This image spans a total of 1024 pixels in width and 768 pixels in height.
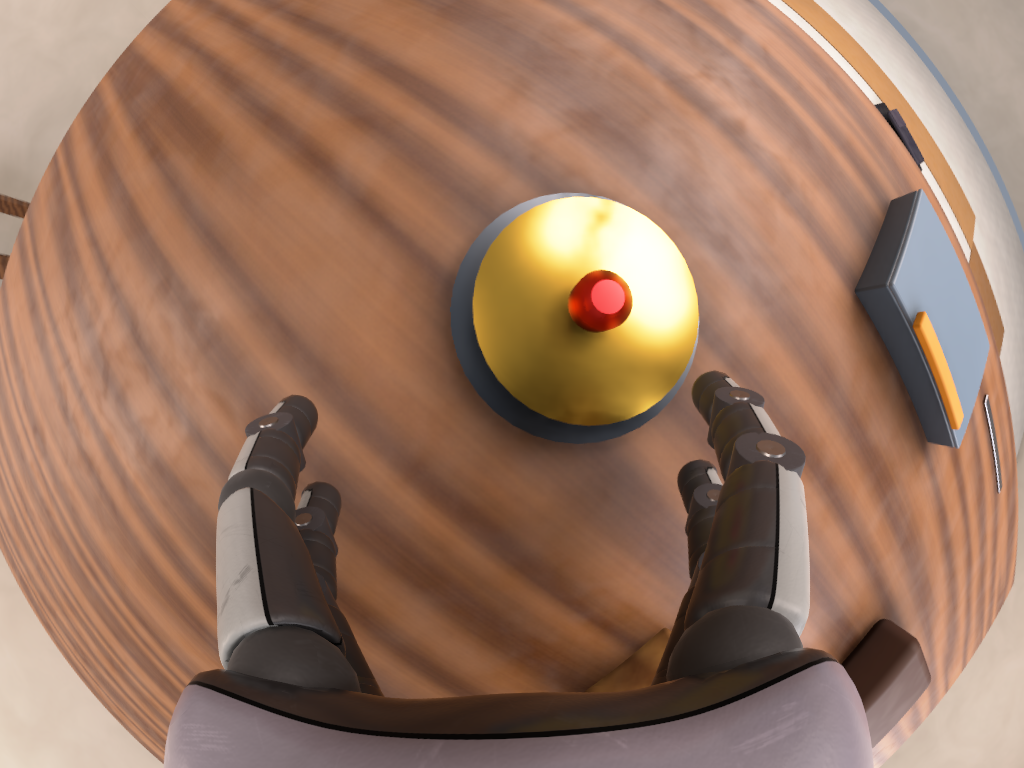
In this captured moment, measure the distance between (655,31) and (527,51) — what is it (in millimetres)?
90

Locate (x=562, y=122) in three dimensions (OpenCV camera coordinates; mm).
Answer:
(26, -134, 168)

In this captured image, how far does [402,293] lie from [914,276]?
0.983ft

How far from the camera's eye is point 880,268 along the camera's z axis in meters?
0.157

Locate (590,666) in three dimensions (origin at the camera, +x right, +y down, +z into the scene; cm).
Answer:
(4.6, 16.6, 18.4)

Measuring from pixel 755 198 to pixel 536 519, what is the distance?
8.25 inches

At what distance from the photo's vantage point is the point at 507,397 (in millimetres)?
161

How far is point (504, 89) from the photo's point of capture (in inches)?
6.55

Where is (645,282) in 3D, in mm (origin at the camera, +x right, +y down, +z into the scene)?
(49, -38, 135)

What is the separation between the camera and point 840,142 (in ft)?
0.557

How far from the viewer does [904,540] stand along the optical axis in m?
0.187

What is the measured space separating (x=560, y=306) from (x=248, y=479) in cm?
11.0

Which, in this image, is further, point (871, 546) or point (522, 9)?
point (871, 546)

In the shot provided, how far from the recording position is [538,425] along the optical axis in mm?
162

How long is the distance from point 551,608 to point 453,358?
0.138 meters

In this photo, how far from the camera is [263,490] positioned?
70mm

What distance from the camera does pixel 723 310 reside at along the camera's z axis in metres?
0.175

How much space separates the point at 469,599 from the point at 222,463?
0.511ft

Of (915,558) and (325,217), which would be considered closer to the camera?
(325,217)

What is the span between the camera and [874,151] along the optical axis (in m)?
0.170
